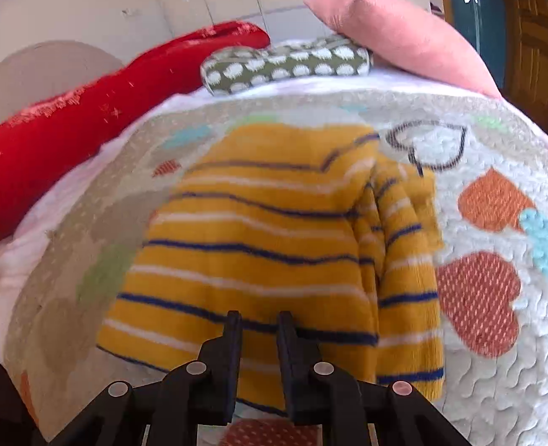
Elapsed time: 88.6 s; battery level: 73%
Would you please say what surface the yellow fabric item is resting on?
A bed with a patterned quilt

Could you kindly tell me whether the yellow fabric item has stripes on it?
Yes

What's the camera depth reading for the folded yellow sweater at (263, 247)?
5.6 in

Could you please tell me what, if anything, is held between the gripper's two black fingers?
Nothing

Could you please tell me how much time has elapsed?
88.6 s

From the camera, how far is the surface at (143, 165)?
15.5 in

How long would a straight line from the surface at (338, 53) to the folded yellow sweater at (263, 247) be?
22.1 in

